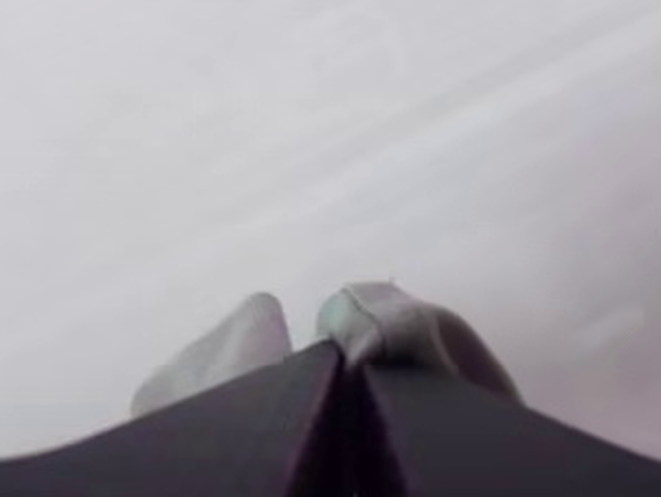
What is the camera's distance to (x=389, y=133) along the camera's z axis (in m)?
0.308

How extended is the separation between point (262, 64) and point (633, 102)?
159 millimetres

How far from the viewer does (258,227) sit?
1.092 feet

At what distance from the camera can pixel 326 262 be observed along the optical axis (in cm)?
34.6

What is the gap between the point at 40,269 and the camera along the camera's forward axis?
343 millimetres

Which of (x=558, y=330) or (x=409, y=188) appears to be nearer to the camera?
(x=409, y=188)

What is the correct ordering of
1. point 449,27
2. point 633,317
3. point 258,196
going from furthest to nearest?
point 633,317, point 258,196, point 449,27

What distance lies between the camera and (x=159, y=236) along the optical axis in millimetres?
334

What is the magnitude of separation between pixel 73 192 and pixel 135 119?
0.047 m

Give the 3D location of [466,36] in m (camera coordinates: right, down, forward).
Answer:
(0.053, -0.082, 0.283)

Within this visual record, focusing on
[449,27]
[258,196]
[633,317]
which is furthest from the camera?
[633,317]

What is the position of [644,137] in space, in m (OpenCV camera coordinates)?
(0.139, -0.047, 0.313)

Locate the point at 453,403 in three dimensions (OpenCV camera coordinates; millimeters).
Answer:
(13, 16, 77)

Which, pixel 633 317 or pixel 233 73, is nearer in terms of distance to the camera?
pixel 233 73

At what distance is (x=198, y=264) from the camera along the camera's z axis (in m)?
0.344

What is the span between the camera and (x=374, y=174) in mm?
319

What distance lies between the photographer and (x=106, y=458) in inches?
2.25

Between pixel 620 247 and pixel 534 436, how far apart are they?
0.307m

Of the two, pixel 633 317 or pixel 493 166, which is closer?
pixel 493 166

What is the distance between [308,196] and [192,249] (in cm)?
6.0

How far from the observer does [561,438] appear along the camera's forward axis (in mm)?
64

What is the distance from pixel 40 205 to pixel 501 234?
20.9 cm

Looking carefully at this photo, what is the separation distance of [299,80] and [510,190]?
10.6cm
